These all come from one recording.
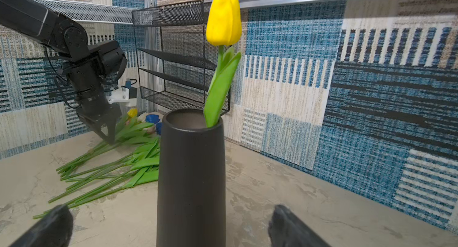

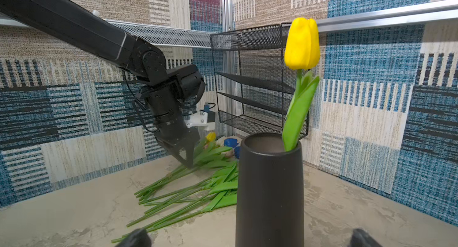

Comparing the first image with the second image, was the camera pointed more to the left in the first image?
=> No
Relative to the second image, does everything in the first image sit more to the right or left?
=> Left
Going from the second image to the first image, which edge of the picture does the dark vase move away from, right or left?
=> Right
